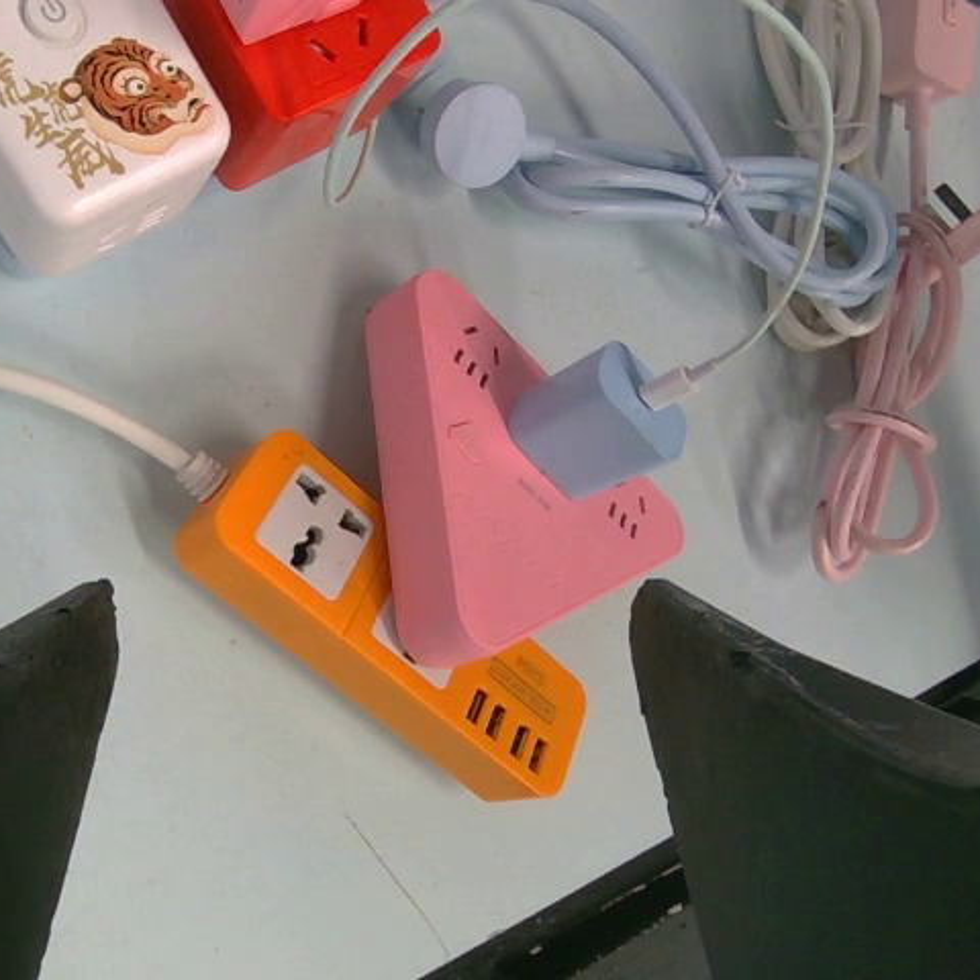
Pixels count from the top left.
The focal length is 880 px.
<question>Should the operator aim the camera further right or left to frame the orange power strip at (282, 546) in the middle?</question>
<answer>left</answer>
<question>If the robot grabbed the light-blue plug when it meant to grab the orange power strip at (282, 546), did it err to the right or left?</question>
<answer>right</answer>
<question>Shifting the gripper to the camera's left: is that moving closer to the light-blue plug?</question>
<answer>no</answer>
